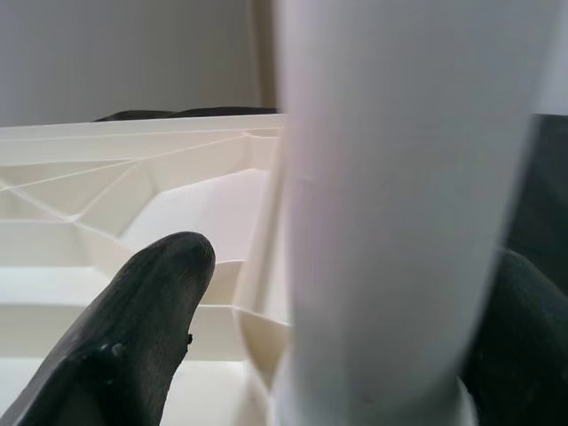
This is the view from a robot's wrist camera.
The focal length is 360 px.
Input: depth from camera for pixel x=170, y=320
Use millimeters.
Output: 70 mm
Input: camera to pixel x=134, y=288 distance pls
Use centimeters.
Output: 6.5 cm
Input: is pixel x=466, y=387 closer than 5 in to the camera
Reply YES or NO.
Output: YES
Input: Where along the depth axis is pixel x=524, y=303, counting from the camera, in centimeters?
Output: 5.7 cm
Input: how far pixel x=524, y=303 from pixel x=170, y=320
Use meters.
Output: 0.062 m
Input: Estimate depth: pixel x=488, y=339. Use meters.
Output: 0.060 m
